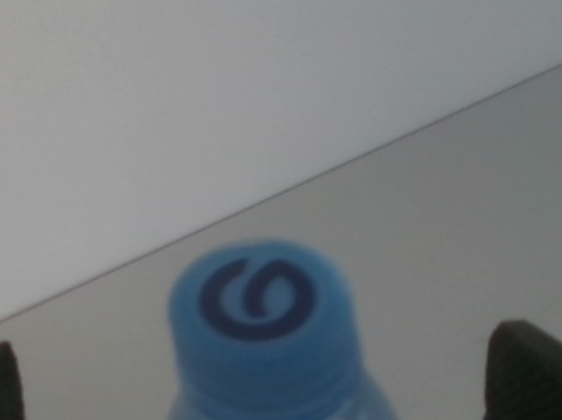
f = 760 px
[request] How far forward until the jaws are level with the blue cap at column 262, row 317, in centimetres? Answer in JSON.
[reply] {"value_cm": 21}
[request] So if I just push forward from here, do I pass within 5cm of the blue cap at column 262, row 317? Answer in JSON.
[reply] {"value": false}
